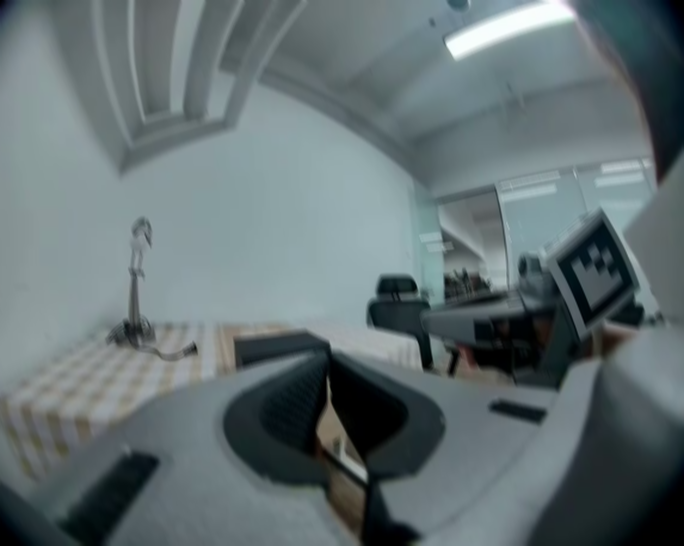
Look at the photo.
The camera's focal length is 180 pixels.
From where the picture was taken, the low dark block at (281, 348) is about 36 cm away.
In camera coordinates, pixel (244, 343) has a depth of 36 cm.
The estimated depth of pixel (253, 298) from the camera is 87 cm.
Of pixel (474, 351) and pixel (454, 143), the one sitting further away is pixel (454, 143).
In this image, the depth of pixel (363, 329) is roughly 88 cm.
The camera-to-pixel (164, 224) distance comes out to 58 cm.
